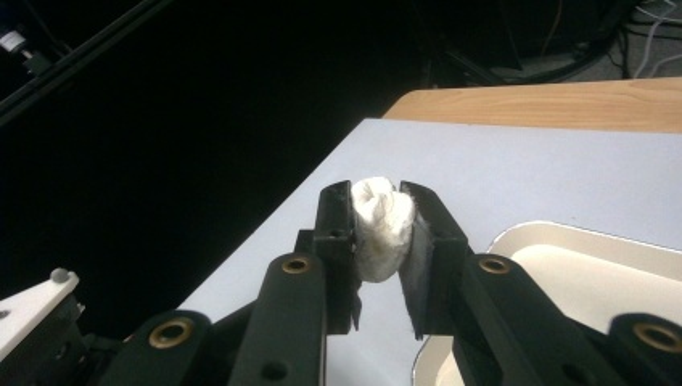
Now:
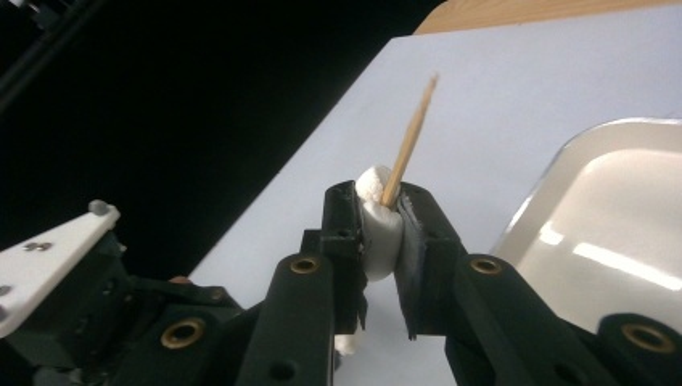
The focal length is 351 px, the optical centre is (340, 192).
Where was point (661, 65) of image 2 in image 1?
[567, 177]
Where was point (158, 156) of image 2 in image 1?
[130, 203]
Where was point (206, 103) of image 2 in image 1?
[185, 155]
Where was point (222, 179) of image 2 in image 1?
[193, 229]
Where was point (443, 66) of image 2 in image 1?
[406, 151]
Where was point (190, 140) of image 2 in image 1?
[165, 189]
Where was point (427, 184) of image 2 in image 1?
hidden
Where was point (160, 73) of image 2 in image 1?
[143, 123]
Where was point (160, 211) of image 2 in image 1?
[123, 258]
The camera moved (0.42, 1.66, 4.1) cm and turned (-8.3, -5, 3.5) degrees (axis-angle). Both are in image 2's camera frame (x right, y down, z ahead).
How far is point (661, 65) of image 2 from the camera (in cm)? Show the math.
Match in image 1: (567, 177)
Lens distortion: small
Corrected for the turn = (567, 177) rotated by (8.3, 5, -3.5) degrees = (615, 107)
Parallax in x = 615 − 661 = -46 px
Pixels from centre = 615 − 340 = 275 px
Depth = (focal length × move right − pixels from centre × move ahead) / parallax = (351 × 0.42 − 275 × 4.1) / (-46) = (147.42 − 1127.5) / (-46) = -980.08 / (-46) = 21.3 cm
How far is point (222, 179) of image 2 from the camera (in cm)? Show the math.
Match in image 1: (193, 229)
Lens distortion: small
Corrected for the turn = (193, 229) rotated by (8.3, 5, -3.5) degrees = (230, 185)
Parallax in x = 230 − 222 = 8 px, too small to triangulate
Depth by eye ≈ 94.4 cm
